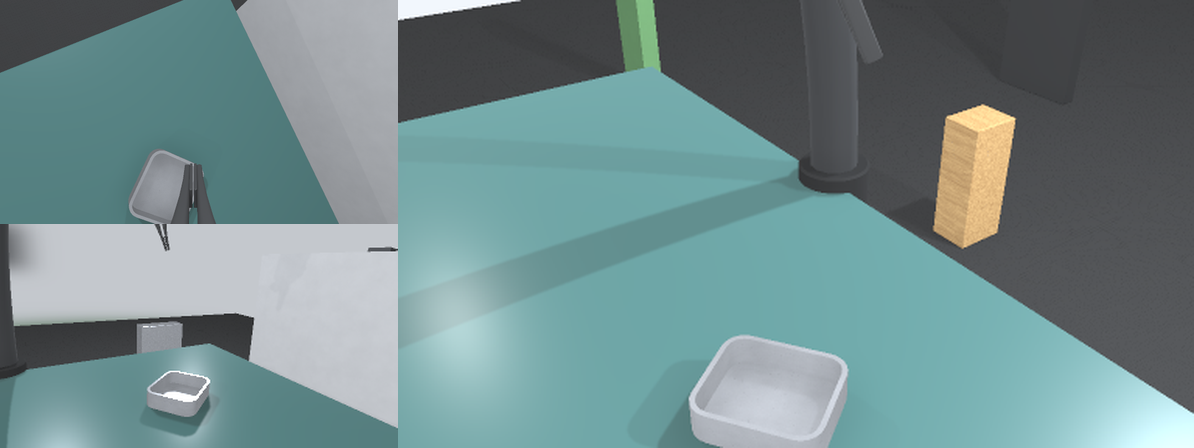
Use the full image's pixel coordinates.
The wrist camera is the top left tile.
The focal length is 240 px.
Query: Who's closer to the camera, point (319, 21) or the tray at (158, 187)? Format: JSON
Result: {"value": "tray at (158, 187)"}
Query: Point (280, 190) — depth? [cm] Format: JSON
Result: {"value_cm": 48.8}
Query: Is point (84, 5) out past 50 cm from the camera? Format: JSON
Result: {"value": true}
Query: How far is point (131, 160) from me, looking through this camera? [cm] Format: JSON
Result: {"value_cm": 39.9}
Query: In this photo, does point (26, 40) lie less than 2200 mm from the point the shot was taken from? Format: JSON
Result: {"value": true}
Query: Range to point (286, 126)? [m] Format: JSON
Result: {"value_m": 0.500}
